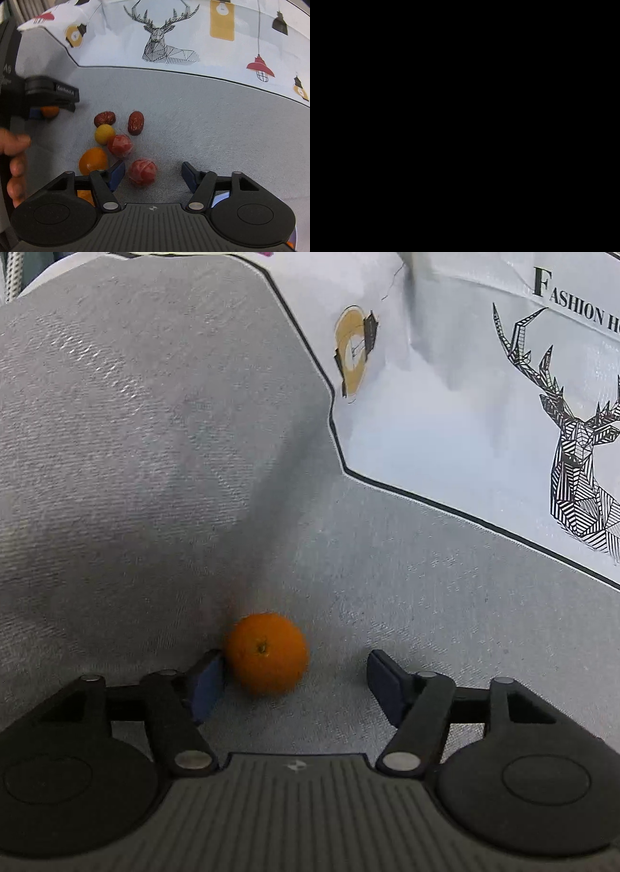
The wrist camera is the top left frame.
**Distance of the orange-yellow fruit near column 93, row 161 from the lens in cm? Leave out the unit.**
15.2

**How far is the yellow round fruit near column 104, row 134 away from the grey cloth near column 193, row 126 in cm? Leave out the unit.**
12.0

**Can I get the width of the red wrapped fruit near column 142, row 172 in cm? Leave out the unit.**
3.0

